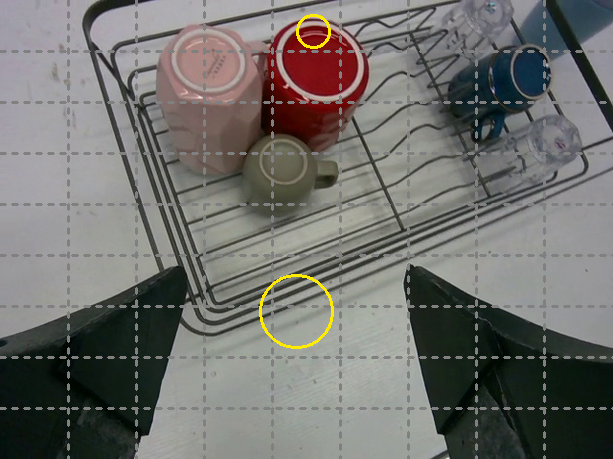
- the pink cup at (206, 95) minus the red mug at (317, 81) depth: -4.8 cm
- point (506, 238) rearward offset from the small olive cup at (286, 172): 11.3 cm
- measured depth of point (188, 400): 32.3 cm
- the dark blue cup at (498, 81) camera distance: 34.2 cm
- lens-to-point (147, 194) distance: 35.1 cm
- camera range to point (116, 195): 34.6 cm
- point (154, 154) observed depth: 34.7 cm
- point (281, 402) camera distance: 33.7 cm
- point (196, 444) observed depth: 31.7 cm
